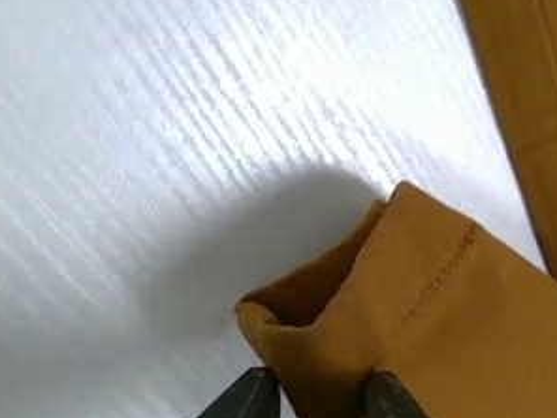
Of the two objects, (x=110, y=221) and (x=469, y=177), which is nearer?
(x=110, y=221)

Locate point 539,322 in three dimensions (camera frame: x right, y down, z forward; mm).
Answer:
(62, 27, 169)

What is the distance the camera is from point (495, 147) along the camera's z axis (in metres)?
0.184

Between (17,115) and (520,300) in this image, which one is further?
(520,300)

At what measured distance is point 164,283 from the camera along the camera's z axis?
0.151 metres

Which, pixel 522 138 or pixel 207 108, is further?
pixel 522 138

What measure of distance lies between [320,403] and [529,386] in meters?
0.055

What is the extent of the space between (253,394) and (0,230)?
0.178 feet

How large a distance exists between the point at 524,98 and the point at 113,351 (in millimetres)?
115

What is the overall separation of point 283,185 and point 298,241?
1.3cm

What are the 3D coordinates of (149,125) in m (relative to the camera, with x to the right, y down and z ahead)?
(-0.024, -0.015, 0.146)

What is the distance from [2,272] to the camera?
0.137 meters

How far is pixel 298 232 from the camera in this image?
16.3cm

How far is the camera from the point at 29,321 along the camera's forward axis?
140mm

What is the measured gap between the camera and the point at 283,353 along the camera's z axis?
139 mm

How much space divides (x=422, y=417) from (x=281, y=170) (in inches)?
2.67

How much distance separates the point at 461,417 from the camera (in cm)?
16.2

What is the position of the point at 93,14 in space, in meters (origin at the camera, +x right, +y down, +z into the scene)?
(-0.032, -0.034, 0.139)

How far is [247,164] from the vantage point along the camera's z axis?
156mm

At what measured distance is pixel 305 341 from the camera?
141 mm

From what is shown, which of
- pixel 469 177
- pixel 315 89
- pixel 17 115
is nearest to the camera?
pixel 17 115

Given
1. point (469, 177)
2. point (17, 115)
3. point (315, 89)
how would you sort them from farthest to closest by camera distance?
point (469, 177), point (315, 89), point (17, 115)
